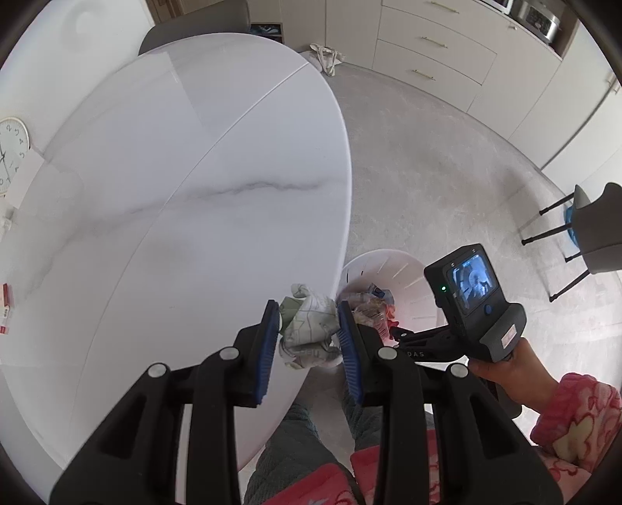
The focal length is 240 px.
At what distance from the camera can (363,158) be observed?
1.14m

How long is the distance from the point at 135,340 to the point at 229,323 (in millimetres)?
132

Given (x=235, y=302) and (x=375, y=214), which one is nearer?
(x=235, y=302)

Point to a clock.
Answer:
[12,152]

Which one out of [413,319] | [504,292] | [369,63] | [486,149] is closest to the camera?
[413,319]

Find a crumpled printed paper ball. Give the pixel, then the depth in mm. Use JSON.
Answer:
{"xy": [307, 330], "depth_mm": 118}

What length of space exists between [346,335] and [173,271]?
0.731 ft

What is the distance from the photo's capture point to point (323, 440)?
2.496 ft

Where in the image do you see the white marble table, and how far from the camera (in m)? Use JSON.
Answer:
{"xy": [175, 175], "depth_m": 0.283}

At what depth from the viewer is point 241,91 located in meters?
0.33

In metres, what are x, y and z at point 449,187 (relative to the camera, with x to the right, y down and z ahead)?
(0.757, -0.349, 1.077)

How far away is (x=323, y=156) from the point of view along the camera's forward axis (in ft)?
0.92

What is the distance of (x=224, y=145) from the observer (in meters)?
0.29

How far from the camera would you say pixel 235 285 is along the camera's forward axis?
237 millimetres

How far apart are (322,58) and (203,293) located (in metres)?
1.86

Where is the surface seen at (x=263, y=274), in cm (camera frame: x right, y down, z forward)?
(-4.4, 2.1, 24.0)

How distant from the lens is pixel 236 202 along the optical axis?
0.27 m

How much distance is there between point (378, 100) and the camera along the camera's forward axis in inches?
50.44

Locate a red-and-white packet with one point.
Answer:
[6,311]

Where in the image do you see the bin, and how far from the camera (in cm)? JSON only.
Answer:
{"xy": [393, 268], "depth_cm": 51.1}

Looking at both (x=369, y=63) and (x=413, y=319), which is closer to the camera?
(x=413, y=319)

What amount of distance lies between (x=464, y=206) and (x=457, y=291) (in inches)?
45.31
